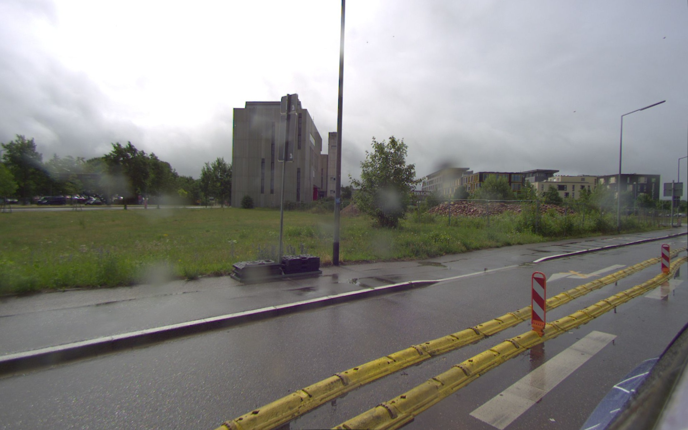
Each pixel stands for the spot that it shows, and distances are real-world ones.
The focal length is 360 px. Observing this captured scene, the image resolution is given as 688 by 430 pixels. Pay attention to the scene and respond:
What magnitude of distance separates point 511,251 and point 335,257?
292 inches

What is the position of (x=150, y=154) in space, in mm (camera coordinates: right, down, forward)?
(-34990, -10083, 65869)

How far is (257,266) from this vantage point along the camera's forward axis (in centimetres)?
670

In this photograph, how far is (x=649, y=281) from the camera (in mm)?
7237

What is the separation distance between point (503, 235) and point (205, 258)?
46.8 feet

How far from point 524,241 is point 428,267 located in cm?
849

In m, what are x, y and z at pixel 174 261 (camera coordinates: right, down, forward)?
(-3.60, 1.06, 7.75)

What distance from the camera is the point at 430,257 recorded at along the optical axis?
1087 cm

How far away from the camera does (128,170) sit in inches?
2178

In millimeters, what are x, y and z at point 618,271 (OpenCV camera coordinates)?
(6696, 1409, 8546)

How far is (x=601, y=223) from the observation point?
24029 millimetres

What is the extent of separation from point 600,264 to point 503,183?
68.4 meters

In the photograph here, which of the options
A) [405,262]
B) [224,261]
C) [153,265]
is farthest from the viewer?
[405,262]

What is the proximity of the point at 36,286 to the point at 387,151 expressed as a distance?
1638 centimetres

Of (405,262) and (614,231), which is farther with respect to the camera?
(614,231)

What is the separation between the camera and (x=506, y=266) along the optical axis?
9.70 meters

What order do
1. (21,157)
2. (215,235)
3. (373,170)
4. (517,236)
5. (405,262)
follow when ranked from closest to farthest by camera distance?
(405,262)
(215,235)
(517,236)
(373,170)
(21,157)

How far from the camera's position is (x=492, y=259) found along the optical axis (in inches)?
420

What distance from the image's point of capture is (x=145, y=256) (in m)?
8.27

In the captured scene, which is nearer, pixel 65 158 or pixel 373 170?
pixel 373 170

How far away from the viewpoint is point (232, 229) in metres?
19.2

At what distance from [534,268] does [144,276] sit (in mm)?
9130

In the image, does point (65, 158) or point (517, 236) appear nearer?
point (517, 236)
